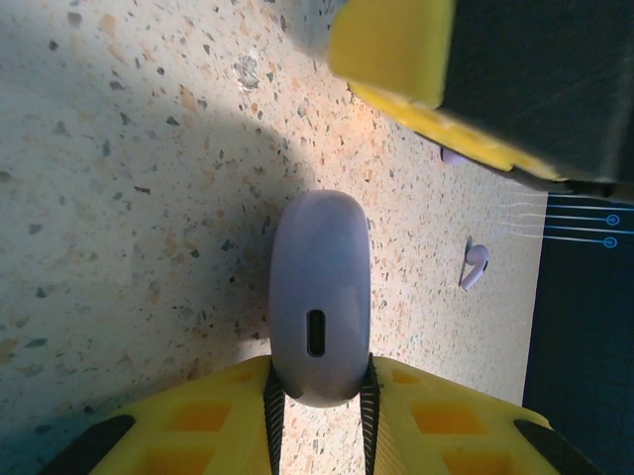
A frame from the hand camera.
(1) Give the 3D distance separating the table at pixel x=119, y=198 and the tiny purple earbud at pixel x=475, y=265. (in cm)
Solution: 22.9 centimetres
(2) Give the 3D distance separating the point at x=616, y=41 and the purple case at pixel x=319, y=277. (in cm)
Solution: 6.7 centimetres
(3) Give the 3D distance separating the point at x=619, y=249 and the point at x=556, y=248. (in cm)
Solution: 8.6 centimetres
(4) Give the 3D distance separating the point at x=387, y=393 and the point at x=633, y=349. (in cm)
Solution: 70.8 centimetres
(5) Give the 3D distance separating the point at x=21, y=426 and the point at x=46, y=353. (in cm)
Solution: 1.1 centimetres
